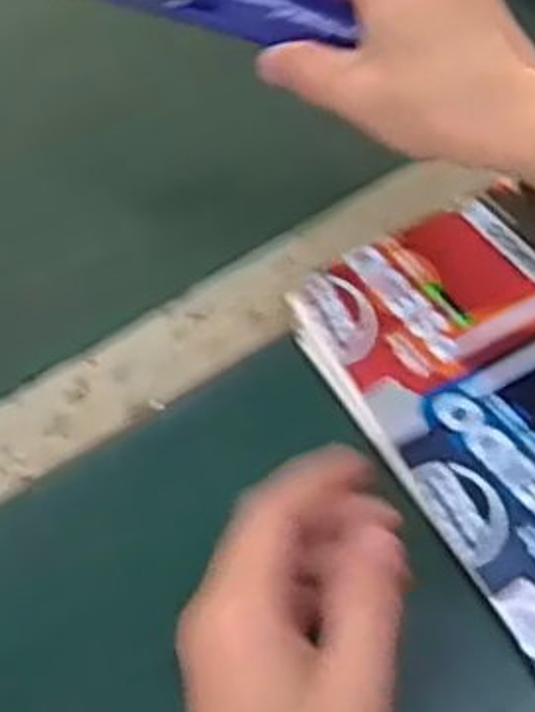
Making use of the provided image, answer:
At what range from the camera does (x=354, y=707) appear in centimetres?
38.1

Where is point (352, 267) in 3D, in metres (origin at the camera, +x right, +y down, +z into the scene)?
(0.037, -0.039, 0.499)

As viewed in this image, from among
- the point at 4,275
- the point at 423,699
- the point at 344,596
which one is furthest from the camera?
the point at 4,275

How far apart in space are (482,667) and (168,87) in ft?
1.508

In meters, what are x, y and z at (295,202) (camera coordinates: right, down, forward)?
(0.019, -0.107, 0.786)

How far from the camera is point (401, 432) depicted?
1.555 feet

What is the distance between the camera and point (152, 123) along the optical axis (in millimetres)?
767

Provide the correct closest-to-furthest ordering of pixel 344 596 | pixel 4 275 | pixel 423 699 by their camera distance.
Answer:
pixel 344 596, pixel 423 699, pixel 4 275

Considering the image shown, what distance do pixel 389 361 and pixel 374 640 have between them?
13.1cm

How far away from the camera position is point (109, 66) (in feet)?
2.472

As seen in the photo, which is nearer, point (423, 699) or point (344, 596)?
point (344, 596)

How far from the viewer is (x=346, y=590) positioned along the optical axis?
1.314 ft

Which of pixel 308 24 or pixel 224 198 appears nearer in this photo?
pixel 308 24

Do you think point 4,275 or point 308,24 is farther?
point 4,275

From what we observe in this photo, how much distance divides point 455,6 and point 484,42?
17 mm

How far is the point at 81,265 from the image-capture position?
75.9 centimetres

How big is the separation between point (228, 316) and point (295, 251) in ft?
0.153

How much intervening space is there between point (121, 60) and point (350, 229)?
0.982 feet

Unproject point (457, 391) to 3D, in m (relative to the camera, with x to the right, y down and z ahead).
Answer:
(0.079, 0.014, 0.482)

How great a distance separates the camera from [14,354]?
73.8 centimetres

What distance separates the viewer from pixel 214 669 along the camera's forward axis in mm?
387

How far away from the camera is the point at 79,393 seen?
49.6cm

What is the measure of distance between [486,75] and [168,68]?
1.324ft
